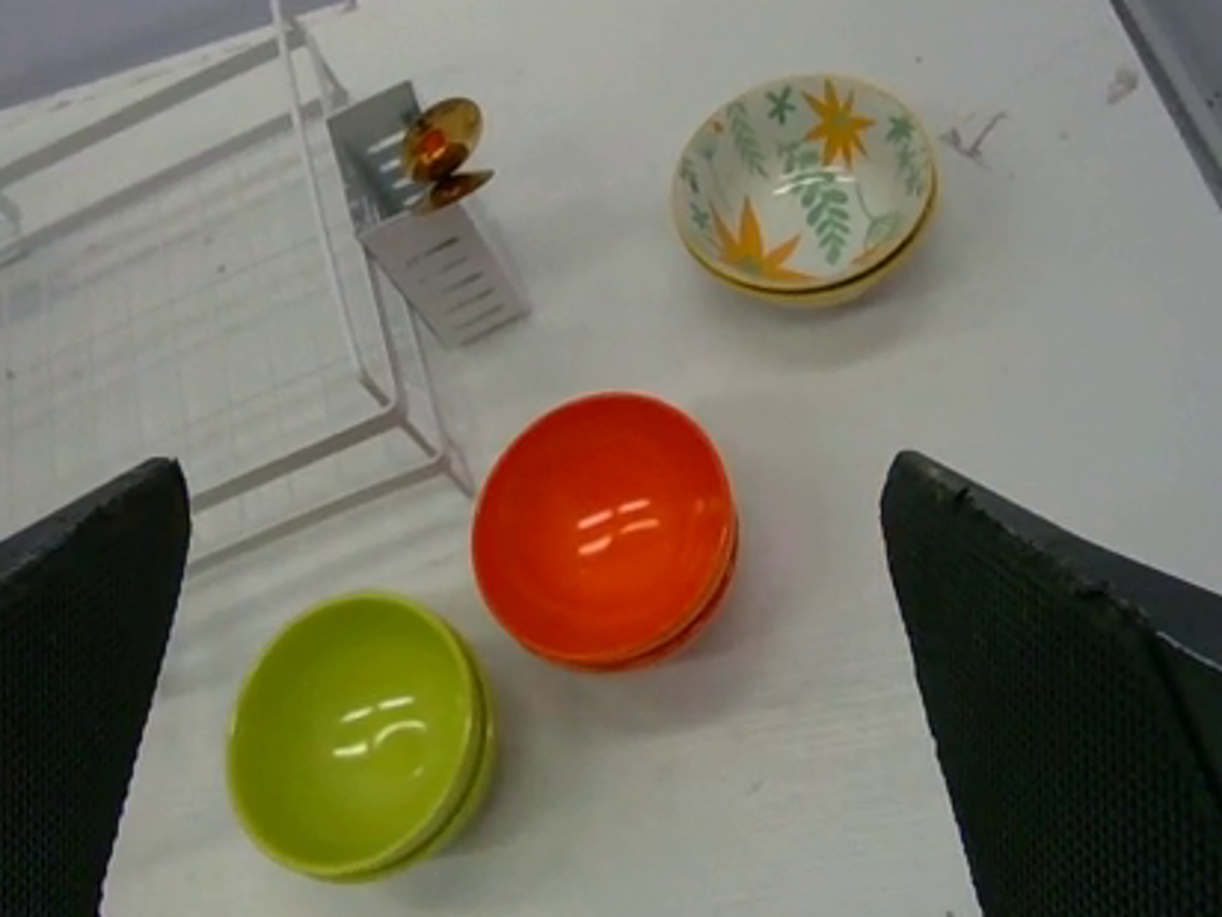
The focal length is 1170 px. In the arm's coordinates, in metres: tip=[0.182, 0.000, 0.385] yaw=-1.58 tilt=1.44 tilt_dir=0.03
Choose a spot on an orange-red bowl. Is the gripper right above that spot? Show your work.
Orange-red bowl: pixel (603, 511)
Spot straight below the gripper: (837, 845)
Offset right in the picture ~ -0.081 m
Offset up in the picture ~ 0.135 m
Picture right, in the arm's axes = (cos(yaw), sin(yaw)) = (cos(-1.58), sin(-1.58)) = (-0.009, -1.000)
Picture up, in the arm's axes = (-sin(yaw), cos(yaw)) = (1.000, -0.009)
Move = offset right * picture right + offset up * picture up = -0.081 * (-0.009, -1.000) + 0.135 * (1.000, -0.009) = (0.136, 0.080) m
Goal = tip + move = (0.182, 0.000) + (0.136, 0.080) = (0.318, 0.080) m
Length of the move = sqrt(0.136**2 + 0.080**2) = 0.158 m
Lined up (within 0.02 m)? 0.158 >= 0.02, so no
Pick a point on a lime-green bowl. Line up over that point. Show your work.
Lime-green bowl: pixel (354, 743)
Spot straight below the gripper: (837, 845)
Offset right in the picture ~ -0.197 m
Offset up in the picture ~ 0.045 m
Picture right, in the arm's axes = (cos(yaw), sin(yaw)) = (cos(-1.58), sin(-1.58)) = (-0.009, -1.000)
Picture up, in the arm's axes = (-sin(yaw), cos(yaw)) = (1.000, -0.009)
Move = offset right * picture right + offset up * picture up = -0.197 * (-0.009, -1.000) + 0.045 * (1.000, -0.009) = (0.047, 0.197) m
Goal = tip + move = (0.182, 0.000) + (0.047, 0.197) = (0.229, 0.197) m
Length of the move = sqrt(0.047**2 + 0.197**2) = 0.203 m
Already lined up (within 0.02 m)? 0.203 >= 0.02, so no
